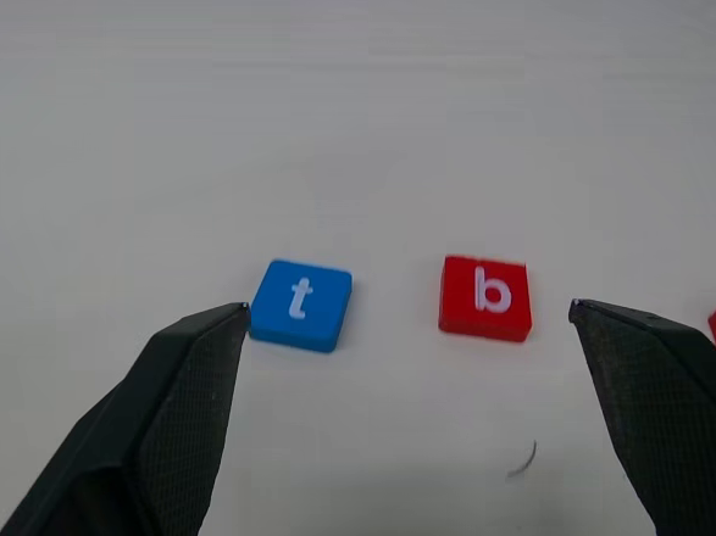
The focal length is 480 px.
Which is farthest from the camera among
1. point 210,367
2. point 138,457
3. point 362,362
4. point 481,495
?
point 362,362

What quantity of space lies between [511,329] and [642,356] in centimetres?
9.8

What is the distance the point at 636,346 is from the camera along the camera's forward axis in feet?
0.263

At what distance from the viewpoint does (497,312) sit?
0.587 ft

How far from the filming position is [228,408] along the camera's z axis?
0.091 meters

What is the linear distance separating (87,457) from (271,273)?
0.448 feet

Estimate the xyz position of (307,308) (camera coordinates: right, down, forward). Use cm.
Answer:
(-1.9, 1.6, 18.3)

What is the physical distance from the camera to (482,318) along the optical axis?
0.580ft

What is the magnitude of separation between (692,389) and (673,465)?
12mm

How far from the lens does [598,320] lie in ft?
0.307

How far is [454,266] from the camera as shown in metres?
0.193

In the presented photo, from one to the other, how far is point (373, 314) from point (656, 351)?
0.412 ft

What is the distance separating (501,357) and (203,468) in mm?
134

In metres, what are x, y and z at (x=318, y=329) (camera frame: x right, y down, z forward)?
(-0.014, 0.023, 0.177)

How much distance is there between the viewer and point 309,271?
19.5cm

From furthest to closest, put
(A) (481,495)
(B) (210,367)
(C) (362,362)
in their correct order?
(C) (362,362) → (A) (481,495) → (B) (210,367)

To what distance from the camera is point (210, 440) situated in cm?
7.9

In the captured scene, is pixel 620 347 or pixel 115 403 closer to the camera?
pixel 115 403

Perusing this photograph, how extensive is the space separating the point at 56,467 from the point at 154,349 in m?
0.021

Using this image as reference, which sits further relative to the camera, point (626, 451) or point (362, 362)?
point (362, 362)

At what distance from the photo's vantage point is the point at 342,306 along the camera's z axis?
18.5 cm

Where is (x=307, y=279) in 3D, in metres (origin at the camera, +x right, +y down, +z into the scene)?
(-0.020, 0.005, 0.192)

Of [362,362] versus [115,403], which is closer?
[115,403]
